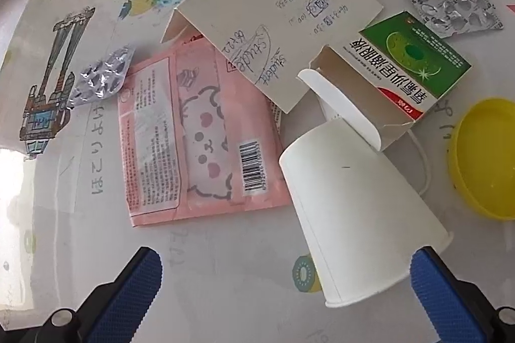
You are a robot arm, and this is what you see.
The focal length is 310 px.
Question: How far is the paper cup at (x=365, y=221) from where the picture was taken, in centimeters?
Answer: The paper cup at (x=365, y=221) lies at roughly 13.1 centimeters from the camera.

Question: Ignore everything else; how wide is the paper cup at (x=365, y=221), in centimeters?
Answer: Width-wise, the paper cup at (x=365, y=221) comes in at 5.5 centimeters.

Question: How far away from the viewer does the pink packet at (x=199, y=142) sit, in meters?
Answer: The range from the camera to the pink packet at (x=199, y=142) is 0.194 meters.

